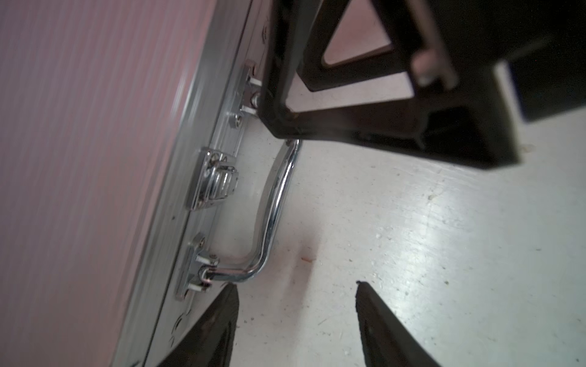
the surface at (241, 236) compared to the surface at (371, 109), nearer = surface at (371, 109)
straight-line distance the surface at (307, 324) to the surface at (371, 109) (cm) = 13.0
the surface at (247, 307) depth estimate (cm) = 13.8
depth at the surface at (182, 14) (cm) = 7.6
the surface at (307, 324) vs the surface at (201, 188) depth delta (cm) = 3.7
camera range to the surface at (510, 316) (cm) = 12.6
